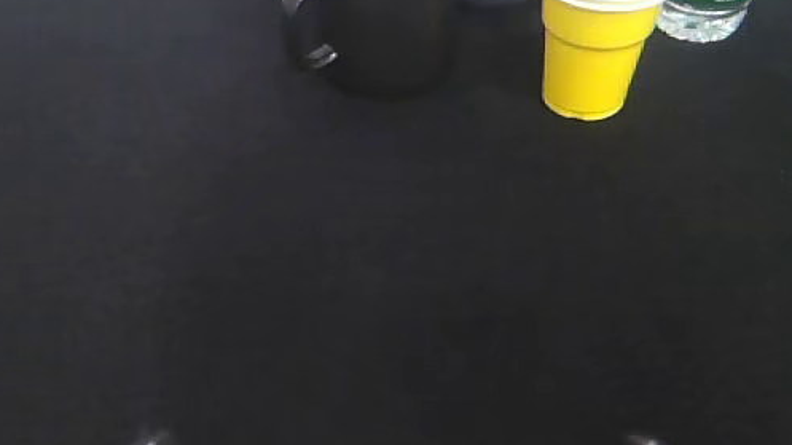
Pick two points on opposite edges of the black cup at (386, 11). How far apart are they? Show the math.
Actual span ≈ 10.3 cm
Opposite edges: (284, 11), (453, 11)
Span in pixels = 453 − 284 = 169 px
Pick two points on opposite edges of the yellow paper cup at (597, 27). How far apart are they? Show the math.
Actual span ≈ 5.6 cm
Opposite edges: (545, 27), (654, 27)
Span in pixels = 654 − 545 = 109 px
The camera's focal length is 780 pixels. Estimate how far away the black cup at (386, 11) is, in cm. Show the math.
Depth = focal length × actual span ÷ span in pixels = 780 × 10.3 ÷ 169 = 47.5 cm
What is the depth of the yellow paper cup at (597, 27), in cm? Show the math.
Depth = focal length × actual span ÷ span in pixels = 780 × 5.6 ÷ 109 = 40.1 cm
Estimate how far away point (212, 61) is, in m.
0.521
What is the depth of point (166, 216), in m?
0.421
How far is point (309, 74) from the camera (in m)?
0.505
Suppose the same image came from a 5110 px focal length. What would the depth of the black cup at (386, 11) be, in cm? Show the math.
Depth = focal length × actual span ÷ span in pixels = 5110 × 10.3 ÷ 169 = 311.4 cm
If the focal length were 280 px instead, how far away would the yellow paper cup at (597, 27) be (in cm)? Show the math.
Depth = focal length × actual span ÷ span in pixels = 280 × 5.6 ÷ 109 = 14.4 cm
